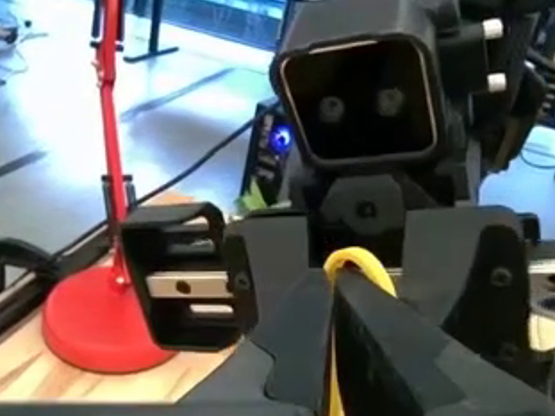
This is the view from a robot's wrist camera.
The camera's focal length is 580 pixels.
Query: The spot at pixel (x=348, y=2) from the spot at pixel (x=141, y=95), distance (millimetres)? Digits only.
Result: 3992
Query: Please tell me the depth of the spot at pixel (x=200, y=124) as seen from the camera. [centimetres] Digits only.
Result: 375.1
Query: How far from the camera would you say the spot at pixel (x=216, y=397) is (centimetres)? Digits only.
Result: 6.2
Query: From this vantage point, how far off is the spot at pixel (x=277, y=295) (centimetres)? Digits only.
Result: 17.0
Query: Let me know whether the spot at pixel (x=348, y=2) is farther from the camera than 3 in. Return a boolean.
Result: true
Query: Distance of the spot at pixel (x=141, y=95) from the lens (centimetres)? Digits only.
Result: 398.8
